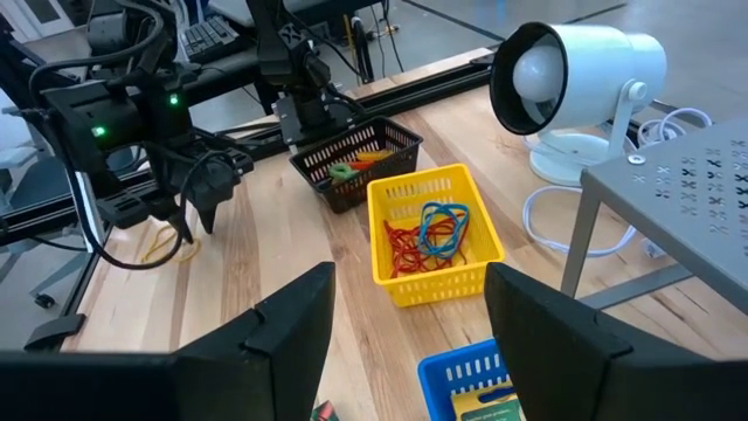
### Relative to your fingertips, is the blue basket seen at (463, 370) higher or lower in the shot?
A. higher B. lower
B

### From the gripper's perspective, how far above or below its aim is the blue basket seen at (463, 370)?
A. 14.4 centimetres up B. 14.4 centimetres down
B

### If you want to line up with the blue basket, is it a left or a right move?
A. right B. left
A

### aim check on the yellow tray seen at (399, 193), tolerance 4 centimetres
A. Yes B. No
B

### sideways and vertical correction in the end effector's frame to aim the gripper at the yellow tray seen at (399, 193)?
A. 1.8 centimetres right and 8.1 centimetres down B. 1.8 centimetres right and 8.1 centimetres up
A

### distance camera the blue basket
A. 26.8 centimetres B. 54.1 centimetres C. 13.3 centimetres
A

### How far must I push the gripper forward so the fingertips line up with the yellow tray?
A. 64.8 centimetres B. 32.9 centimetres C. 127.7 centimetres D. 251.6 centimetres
B

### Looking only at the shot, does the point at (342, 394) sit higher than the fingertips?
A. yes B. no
B

